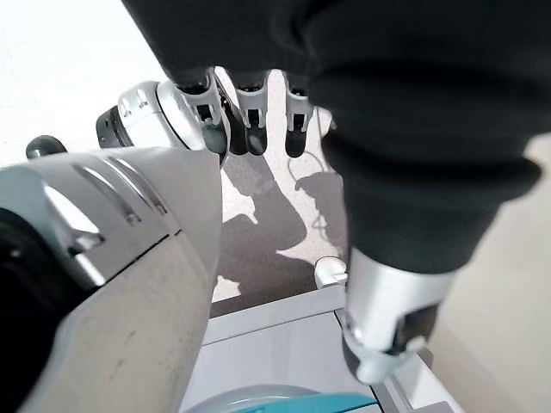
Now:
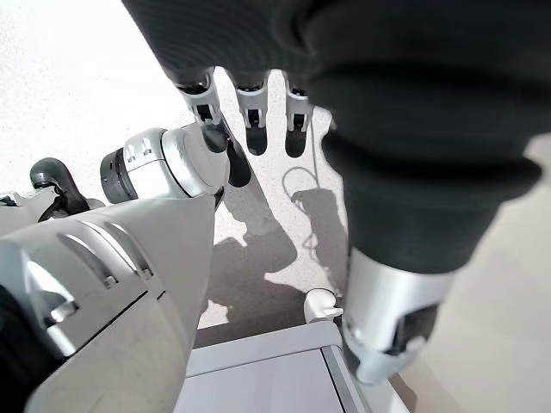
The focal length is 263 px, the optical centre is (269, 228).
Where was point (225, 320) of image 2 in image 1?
[238, 293]
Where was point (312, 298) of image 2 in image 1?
[323, 265]
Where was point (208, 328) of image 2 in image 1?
[222, 301]
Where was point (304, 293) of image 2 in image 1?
[314, 264]
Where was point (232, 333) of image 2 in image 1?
[245, 303]
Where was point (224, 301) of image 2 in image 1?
[235, 274]
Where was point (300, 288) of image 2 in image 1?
[309, 261]
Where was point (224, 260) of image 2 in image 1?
[232, 232]
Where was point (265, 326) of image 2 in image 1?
[277, 296]
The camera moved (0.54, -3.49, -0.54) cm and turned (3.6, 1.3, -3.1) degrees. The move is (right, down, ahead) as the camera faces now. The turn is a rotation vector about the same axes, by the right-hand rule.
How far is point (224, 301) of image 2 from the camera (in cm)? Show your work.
Same point in image 1: (235, 274)
Lens distortion: small
Without the rotation = (235, 274) rotated by (-3.6, -1.3, 3.1) degrees = (226, 289)
Shift in y = 289 - 301 = -12 px
Pixels from centre = 289 - 228 = 61 px
Depth = (focal length · move down - pixels from centre · move ahead) / shift = (263 · (-3.49) - 61 · (-0.54)) / (-12) = (-917.87 - (-32.94)) / (-12) = -884.93 / (-12) = 73.7 cm
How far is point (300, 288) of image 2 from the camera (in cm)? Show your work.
Same point in image 1: (309, 261)
Lens distortion: small
Without the rotation = (309, 261) rotated by (-3.6, -1.3, 3.1) degrees = (301, 280)
Shift in y = 280 - 288 = -8 px, too small to triangulate
Depth ≈ 74.8 cm
